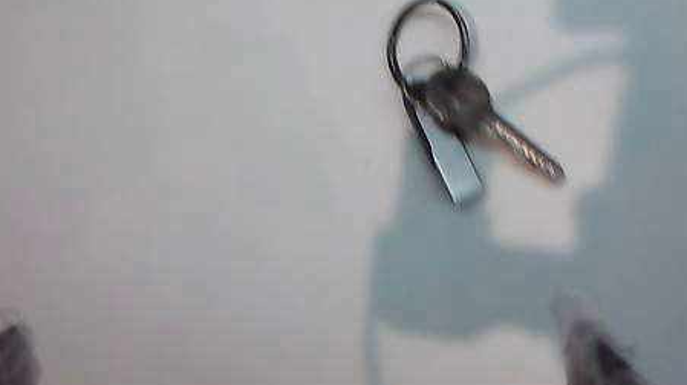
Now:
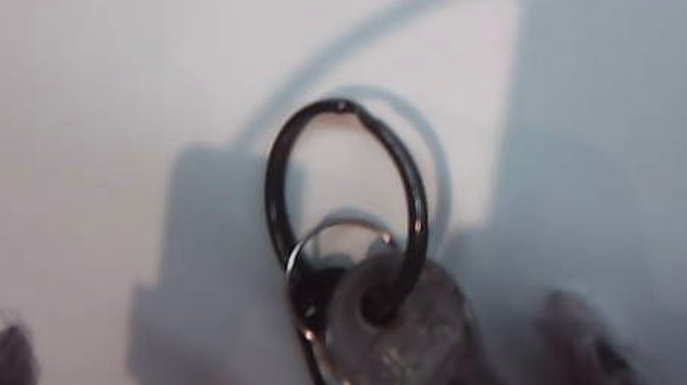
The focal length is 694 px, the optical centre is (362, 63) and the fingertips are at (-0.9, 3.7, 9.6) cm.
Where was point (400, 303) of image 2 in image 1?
[456, 83]
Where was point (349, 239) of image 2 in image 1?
[427, 69]
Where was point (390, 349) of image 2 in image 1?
[455, 100]
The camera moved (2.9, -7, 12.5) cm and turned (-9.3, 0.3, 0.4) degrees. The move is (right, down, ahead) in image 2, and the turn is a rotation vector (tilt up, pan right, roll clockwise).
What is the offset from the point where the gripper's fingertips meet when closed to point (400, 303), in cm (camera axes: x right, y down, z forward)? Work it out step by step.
Same point in image 1: (456, 83)
Lens distortion: small
Corrected for the turn = (456, 83) rotated by (9.3, -0.3, -0.4) degrees = (453, -31)
Parallax in y = -31 - 303 = -334 px
Pixels from centre = -31 - 63 = -94 px
Depth = (focal length · move down - pixels from centre · move ahead) / parallax = (694 · (-7) - (-94) · 12.5) / (-334) = (-4858 - (-1175)) / (-334) = -3683 / (-334) = 11.0 cm
Right of the camera = (x - centre x) · depth / focal length = (400 - 362) · 11.0 / 694 = 0.6 cm
Down from the camera = (y - centre y) · depth / focal length = (303 - 63) · 11.0 / 694 = 3.8 cm
Offset = (right, down, depth) - fingertips = (0.6, 3.8, 11.0) - (-0.9, 3.7, 9.6) = (1.5, 0.1, 1.4) cm
Between the fingers? maybe
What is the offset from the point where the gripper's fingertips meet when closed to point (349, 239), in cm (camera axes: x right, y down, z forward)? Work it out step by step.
Same point in image 1: (427, 69)
Lens distortion: small
Corrected for the turn = (427, 69) rotated by (9.3, -0.3, -0.4) degrees = (424, -45)
Parallax in y = -45 - 239 = -284 px
Pixels from centre = -45 - 63 = -108 px
Depth = (focal length · move down - pixels from centre · move ahead) / parallax = (694 · (-7) - (-108) · 12.5) / (-284) = (-4858 - (-1350)) / (-284) = -3508 / (-284) = 12.4 cm
Right of the camera = (x - centre x) · depth / focal length = (349 - 362) · 12.4 / 694 = -0.2 cm
Down from the camera = (y - centre y) · depth / focal length = (239 - 63) · 12.4 / 694 = 3.1 cm
Offset = (right, down, depth) - fingertips = (-0.2, 3.1, 12.4) - (-0.9, 3.7, 9.6) = (0.7, -0.6, 2.8) cm
Between the fingers? no
